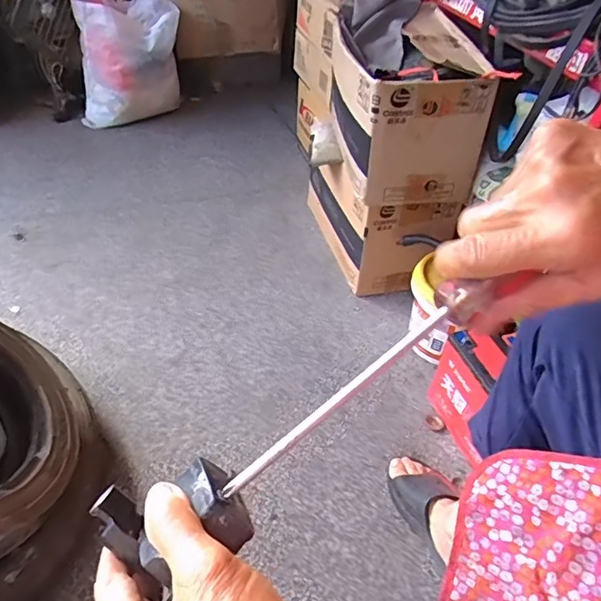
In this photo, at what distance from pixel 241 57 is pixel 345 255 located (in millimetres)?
957

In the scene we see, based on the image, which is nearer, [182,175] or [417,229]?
[417,229]

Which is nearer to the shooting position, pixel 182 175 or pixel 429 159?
pixel 429 159

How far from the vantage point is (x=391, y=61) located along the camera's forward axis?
100.3 centimetres

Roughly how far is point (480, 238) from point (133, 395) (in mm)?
799

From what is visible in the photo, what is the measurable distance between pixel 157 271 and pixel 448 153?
0.655 metres

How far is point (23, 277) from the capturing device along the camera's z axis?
3.678 feet

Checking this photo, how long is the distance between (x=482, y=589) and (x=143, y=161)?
1.378m

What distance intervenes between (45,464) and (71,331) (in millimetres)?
408

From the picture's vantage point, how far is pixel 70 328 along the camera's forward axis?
3.366 feet

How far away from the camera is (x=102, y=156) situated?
1502mm

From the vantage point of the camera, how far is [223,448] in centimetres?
85.4

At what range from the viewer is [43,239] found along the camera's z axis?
3.975ft

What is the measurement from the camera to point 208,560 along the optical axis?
0.748 ft

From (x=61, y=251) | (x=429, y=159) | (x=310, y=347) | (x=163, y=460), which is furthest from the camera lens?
(x=61, y=251)

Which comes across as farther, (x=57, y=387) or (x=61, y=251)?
(x=61, y=251)

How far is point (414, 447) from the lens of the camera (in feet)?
2.921

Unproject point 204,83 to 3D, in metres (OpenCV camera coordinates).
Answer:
(-0.331, -0.748, 1.772)

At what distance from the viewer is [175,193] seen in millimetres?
1403

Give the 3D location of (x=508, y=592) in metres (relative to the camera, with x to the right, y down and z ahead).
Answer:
(0.179, 0.250, 0.460)

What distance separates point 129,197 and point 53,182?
0.236 meters

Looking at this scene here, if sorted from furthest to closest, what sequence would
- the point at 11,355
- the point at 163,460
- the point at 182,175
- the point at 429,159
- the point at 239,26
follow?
the point at 239,26 → the point at 182,175 → the point at 429,159 → the point at 163,460 → the point at 11,355

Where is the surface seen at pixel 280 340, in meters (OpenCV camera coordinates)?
(-0.041, 0.080, 1.047)
